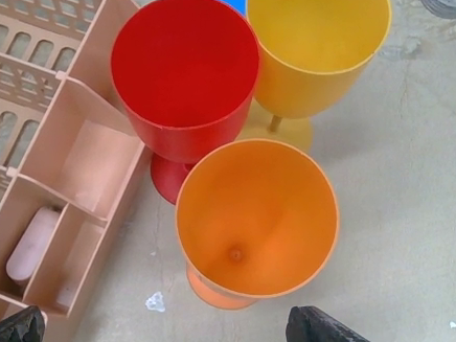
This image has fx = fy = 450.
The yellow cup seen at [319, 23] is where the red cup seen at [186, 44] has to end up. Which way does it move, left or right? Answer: Right.
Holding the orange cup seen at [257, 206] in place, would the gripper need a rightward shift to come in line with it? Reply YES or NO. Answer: YES.
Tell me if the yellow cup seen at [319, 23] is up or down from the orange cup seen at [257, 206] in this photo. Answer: Up.
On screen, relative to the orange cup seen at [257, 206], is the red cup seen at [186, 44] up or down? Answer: Up.
